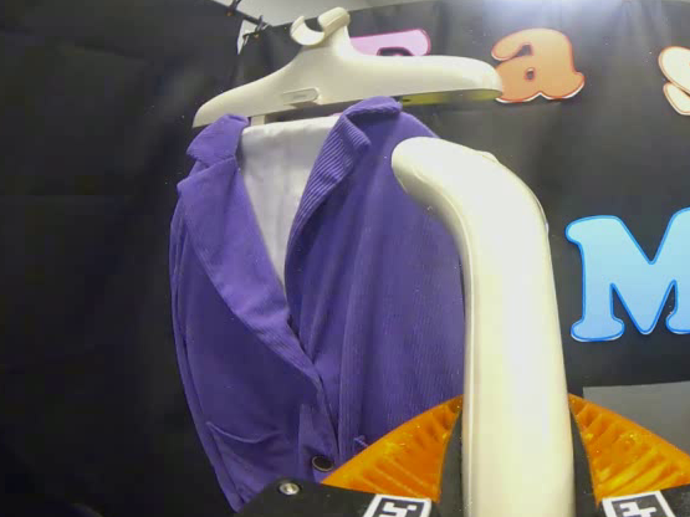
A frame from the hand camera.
Seen from the camera, the garment steamer located at (x=504, y=343) lies at a depth of 113 mm.
Looking through the camera, the white shirt located at (x=281, y=185) is about 414 mm away.
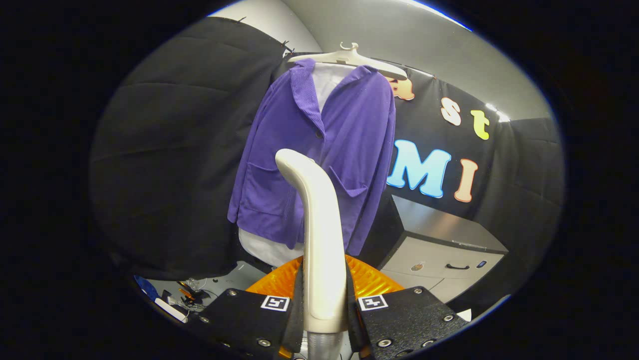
Seen from the camera, the purple jacket located at (x=320, y=155) lies at a depth of 352 mm.
Looking through the camera, the steamer located at (x=320, y=235) is about 118 mm away.
